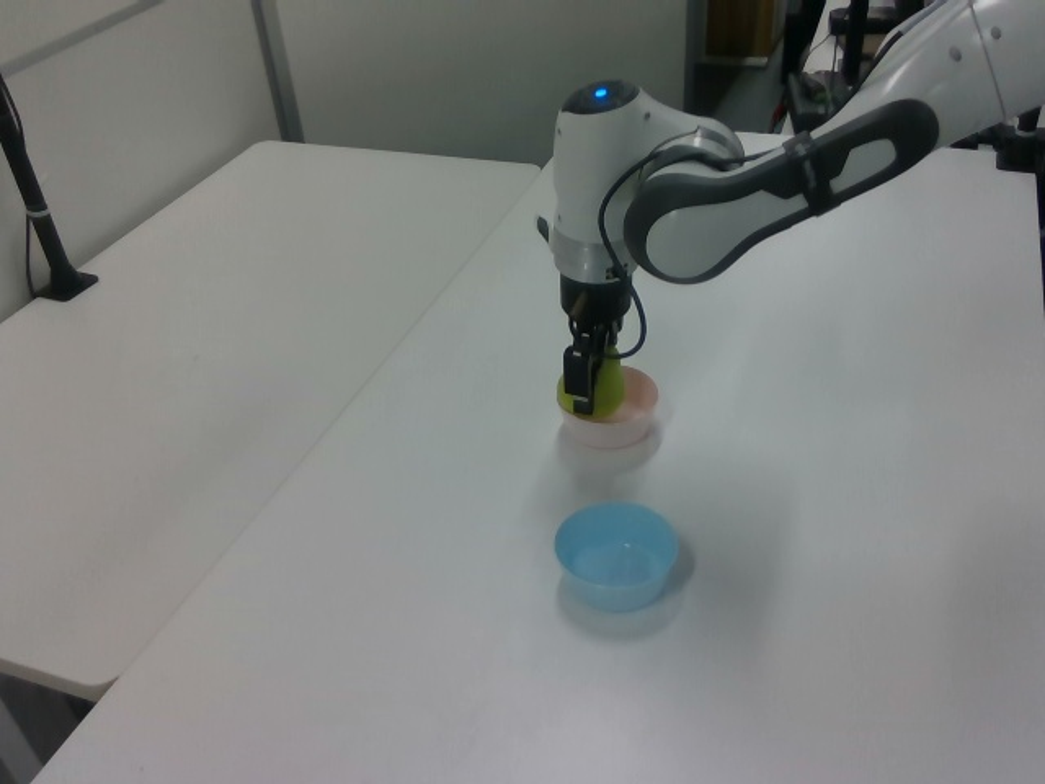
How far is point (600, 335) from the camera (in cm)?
103.6
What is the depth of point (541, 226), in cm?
102.6
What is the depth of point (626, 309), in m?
1.01
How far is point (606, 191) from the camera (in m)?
0.90
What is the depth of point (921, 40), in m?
0.78
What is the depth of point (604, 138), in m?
0.87
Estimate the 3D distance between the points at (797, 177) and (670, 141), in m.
0.14
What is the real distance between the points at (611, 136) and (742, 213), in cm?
14.2
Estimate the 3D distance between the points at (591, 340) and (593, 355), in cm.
2.8
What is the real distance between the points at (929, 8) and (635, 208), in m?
0.28
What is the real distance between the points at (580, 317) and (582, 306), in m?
0.01
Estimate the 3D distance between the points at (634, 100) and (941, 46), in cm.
24.8
